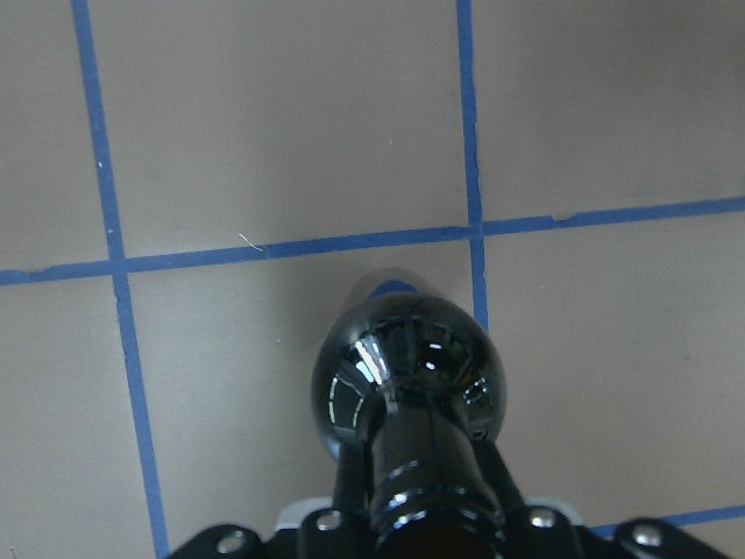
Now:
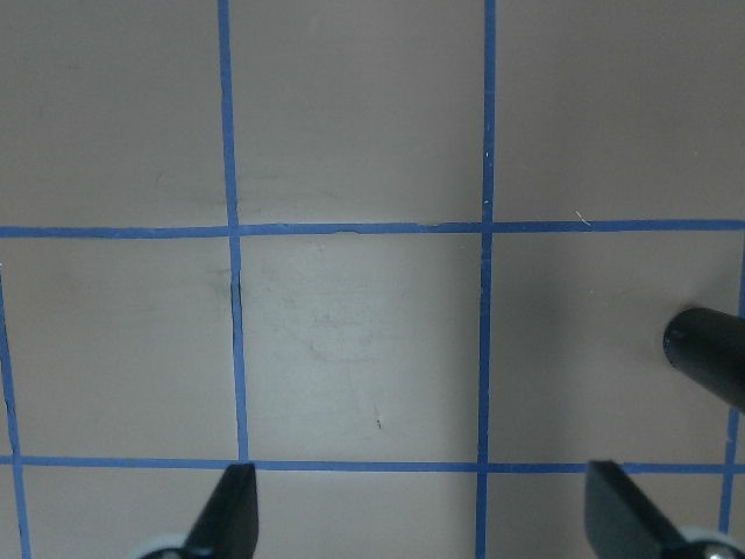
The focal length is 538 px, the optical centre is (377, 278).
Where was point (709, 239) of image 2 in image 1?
[423, 256]
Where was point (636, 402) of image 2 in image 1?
hidden
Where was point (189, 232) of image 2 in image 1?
out of view
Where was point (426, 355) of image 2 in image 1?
[63, 451]
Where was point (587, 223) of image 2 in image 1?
[257, 247]
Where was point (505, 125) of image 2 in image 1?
[120, 121]
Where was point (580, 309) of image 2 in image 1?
[266, 365]
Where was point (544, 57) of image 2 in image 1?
[160, 23]
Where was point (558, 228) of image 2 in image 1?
[218, 259]
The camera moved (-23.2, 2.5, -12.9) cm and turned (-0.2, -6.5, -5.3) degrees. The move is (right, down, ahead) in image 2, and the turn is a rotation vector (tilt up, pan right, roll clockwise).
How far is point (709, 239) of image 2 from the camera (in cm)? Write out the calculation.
Match in image 1: (423, 256)
Lens distortion: small
Corrected for the turn = (423, 256) rotated by (0.2, 6.5, 5.3) degrees = (487, 261)
Disparity in x = 487 - 709 = -222 px
Pixels from centre = 487 - 377 = 110 px
Depth = (focal length × move right - pixels from centre × move ahead) / disparity = (538 × (-23.2) - 110 × (-12.9)) / (-222) = (-12481.6 - (-1419)) / (-222) = -11062.6 / (-222) = 49.8 cm
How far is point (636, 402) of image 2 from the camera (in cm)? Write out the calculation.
Match in image 1: hidden, so can't triangulate
Depth by eye ≈ 52.2 cm
